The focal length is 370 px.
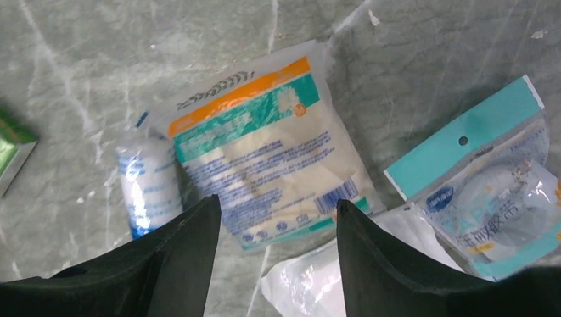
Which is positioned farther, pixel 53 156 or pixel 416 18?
pixel 53 156

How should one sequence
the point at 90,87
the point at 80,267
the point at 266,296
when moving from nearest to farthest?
the point at 80,267
the point at 90,87
the point at 266,296

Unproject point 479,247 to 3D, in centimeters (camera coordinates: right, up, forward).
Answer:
(10.7, -4.7, 19.3)

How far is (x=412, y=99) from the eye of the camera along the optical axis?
18.7 centimetres

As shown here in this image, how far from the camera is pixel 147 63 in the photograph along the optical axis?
201 mm

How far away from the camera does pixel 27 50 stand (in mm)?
208

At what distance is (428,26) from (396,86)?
0.102ft

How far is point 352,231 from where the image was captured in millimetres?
105

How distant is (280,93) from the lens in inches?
6.44

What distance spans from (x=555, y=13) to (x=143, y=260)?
0.199 m

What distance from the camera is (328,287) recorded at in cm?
21.3

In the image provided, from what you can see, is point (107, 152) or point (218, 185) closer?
point (218, 185)

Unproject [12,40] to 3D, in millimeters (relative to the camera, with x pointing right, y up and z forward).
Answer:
(-150, 66, 207)

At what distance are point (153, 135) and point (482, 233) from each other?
178 mm

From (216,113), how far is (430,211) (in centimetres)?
12.0

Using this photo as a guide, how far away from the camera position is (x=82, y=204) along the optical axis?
0.785 ft

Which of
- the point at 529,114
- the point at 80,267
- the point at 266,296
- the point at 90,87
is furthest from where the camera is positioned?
the point at 266,296

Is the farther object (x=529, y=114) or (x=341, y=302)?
(x=341, y=302)

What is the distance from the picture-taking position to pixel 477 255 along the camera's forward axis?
0.196m

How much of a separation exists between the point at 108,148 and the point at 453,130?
0.634 feet

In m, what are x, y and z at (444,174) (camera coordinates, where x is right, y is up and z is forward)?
(0.083, -0.008, 0.183)

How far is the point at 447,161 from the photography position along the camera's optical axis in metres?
0.181

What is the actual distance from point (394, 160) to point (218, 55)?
0.110m
